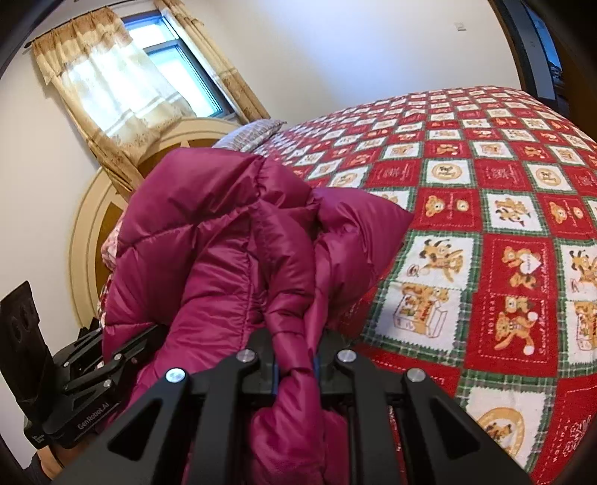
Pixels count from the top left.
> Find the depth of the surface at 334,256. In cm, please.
approx. 10.8 centimetres
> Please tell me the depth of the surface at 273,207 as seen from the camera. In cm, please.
approx. 12.5 centimetres
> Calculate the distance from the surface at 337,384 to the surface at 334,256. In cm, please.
approx. 5.9 centimetres
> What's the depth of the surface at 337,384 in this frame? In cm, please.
approx. 6.7 centimetres
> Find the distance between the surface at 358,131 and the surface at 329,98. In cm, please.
approx. 168.1 centimetres
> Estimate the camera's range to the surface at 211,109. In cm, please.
approx. 173.6 centimetres
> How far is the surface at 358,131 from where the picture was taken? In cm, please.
approx. 59.9 centimetres
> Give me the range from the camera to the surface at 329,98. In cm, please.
approx. 182.1 centimetres
